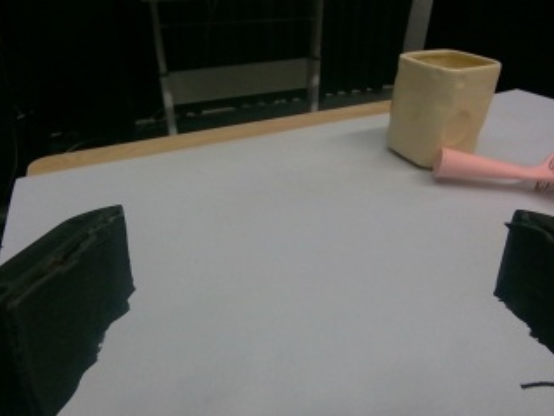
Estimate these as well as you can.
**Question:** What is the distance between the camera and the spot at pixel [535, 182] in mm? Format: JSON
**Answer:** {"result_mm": 399}

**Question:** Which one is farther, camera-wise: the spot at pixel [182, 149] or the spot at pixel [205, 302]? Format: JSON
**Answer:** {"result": "spot at pixel [182, 149]"}

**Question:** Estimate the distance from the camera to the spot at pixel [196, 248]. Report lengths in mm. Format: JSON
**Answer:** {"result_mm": 308}

